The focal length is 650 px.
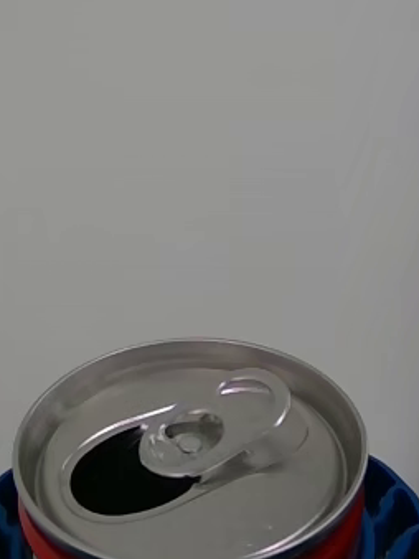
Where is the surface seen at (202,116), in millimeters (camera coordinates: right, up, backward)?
(-5, 106, -416)

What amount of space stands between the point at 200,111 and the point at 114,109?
0.068m

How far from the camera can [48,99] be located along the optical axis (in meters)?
0.337

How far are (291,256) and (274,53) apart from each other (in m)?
0.152

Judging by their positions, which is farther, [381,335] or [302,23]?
[381,335]

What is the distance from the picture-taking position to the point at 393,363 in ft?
2.114

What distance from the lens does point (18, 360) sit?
13.41 inches

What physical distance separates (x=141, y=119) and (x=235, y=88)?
8.5 cm

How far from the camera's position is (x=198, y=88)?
0.411 metres

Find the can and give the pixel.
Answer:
(193, 540)

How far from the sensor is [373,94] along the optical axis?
1.861 ft

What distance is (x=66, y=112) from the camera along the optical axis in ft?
1.135

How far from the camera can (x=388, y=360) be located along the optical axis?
0.637 meters

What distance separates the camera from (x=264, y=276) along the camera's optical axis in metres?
0.480

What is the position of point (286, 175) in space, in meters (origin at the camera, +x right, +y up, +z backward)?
(0.058, 0.079, -0.485)

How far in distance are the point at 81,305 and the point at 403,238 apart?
37.9 centimetres

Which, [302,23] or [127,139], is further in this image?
[302,23]

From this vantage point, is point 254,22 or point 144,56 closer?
point 144,56
